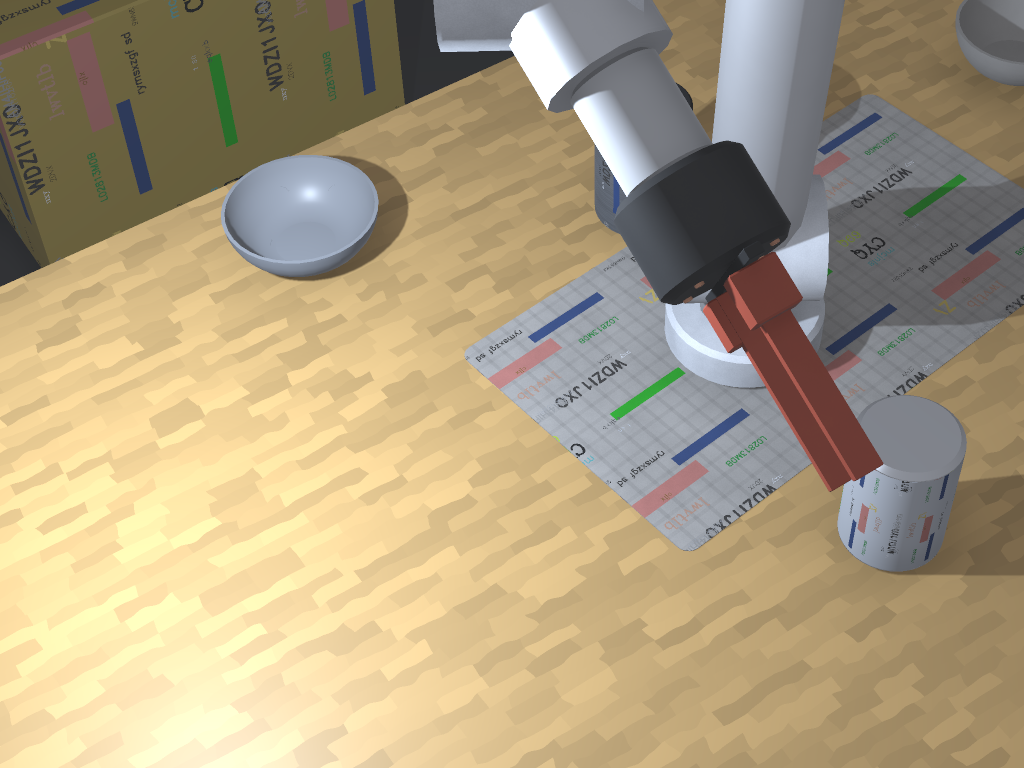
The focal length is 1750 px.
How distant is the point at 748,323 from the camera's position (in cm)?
81.9

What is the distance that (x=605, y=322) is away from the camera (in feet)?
4.527

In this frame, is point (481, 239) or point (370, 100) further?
point (370, 100)

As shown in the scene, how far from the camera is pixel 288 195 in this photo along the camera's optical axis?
1468mm

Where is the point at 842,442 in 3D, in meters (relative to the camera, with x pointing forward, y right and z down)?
(0.810, 0.153, 0.027)

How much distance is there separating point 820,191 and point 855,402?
16.8 cm

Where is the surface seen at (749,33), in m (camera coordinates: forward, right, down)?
(1.057, 0.144, -0.212)

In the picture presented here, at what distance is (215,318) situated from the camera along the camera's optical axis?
1399 mm

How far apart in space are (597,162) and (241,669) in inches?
19.74

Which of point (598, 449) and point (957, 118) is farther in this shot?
point (957, 118)

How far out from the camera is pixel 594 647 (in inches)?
46.62

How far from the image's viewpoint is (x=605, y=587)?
1216 mm

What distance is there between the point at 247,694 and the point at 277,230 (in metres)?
0.442

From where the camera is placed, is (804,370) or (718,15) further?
(718,15)

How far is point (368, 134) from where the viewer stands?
1539mm

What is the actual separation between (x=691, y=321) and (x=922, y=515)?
254mm

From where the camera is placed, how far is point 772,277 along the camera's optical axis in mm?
810
